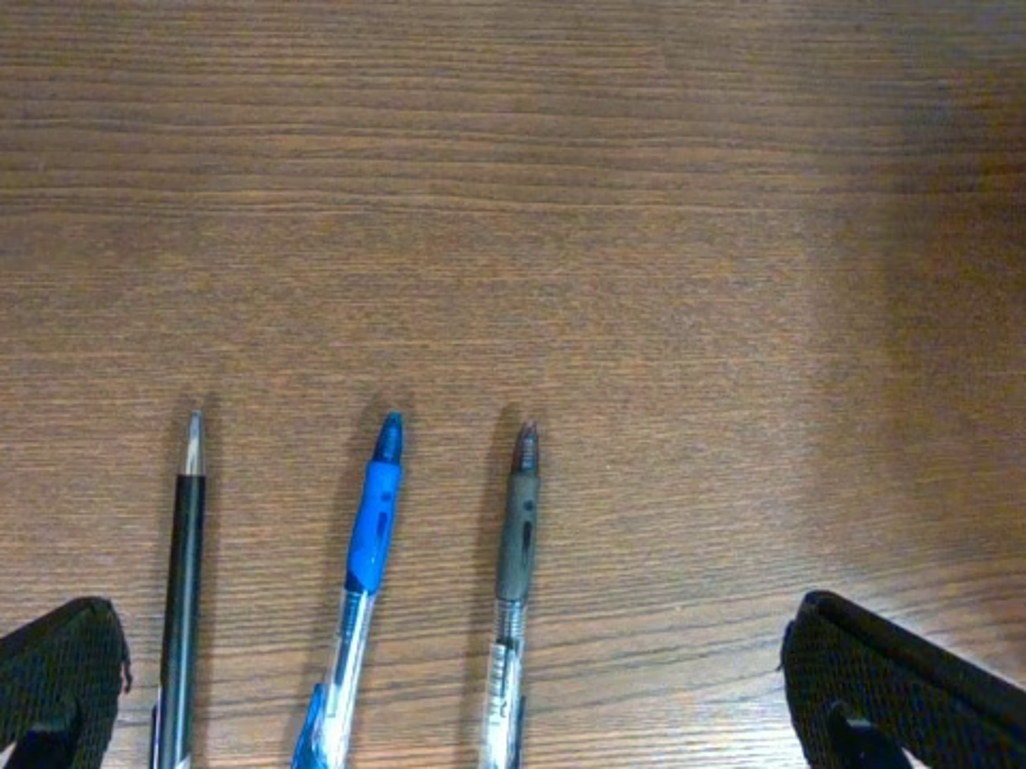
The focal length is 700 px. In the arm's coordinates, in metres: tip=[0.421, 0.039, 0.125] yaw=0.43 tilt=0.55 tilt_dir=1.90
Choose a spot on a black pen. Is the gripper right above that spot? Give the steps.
Black pen: pixel (172, 716)
Spot straight below the gripper: (430, 524)
Offset right in the picture: about -0.079 m
Offset up in the picture: about -0.058 m
Picture right, in the arm's axes = (cos(yaw), sin(yaw)) = (cos(0.43), sin(0.43)) = (0.909, 0.417)
Picture up, in the arm's axes = (-sin(yaw), cos(yaw)) = (-0.417, 0.909)
Move = offset right * picture right + offset up * picture up = -0.079 * (0.909, 0.417) + (-0.058) * (-0.417, 0.909) = (-0.048, -0.086) m
Target = tip + move = (0.421, 0.039) + (-0.048, -0.086) = (0.373, -0.047) m
Distance to move = sqrt((-0.048)^2 + (-0.086)^2) = 0.098 m
Lined up (within 0.02 m)? 0.098 >= 0.02, so no
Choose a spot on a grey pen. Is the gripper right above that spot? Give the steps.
Grey pen: pixel (505, 714)
Spot straight below the gripper: (430, 524)
Offset right in the picture: about 0.024 m
Offset up in the picture: about -0.060 m
Picture right, in the arm's axes = (cos(yaw), sin(yaw)) = (cos(0.43), sin(0.43)) = (0.909, 0.417)
Picture up, in the arm's axes = (-sin(yaw), cos(yaw)) = (-0.417, 0.909)
Move = offset right * picture right + offset up * picture up = 0.024 * (0.909, 0.417) + (-0.060) * (-0.417, 0.909) = (0.047, -0.045) m
Target = tip + move = (0.421, 0.039) + (0.047, -0.045) = (0.468, -0.006) m
Distance to move = sqrt(0.047^2 + (-0.045)^2) = 0.065 m
Lined up (within 0.02 m)? 0.065 >= 0.02, so no
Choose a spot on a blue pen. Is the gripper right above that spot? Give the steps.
Blue pen: pixel (323, 738)
Spot straight below the gripper: (430, 524)
Offset right in the picture: about -0.033 m
Offset up in the picture: about -0.066 m
Picture right, in the arm's axes = (cos(yaw), sin(yaw)) = (cos(0.43), sin(0.43)) = (0.909, 0.417)
Picture up, in the arm's axes = (-sin(yaw), cos(yaw)) = (-0.417, 0.909)
Move = offset right * picture right + offset up * picture up = -0.033 * (0.909, 0.417) + (-0.066) * (-0.417, 0.909) = (-0.002, -0.074) m
Target = tip + move = (0.421, 0.039) + (-0.002, -0.074) = (0.419, -0.035) m
Distance to move = sqrt((-0.002)^2 + (-0.074)^2) = 0.074 m
Lined up (within 0.02 m)? 0.074 >= 0.02, so no
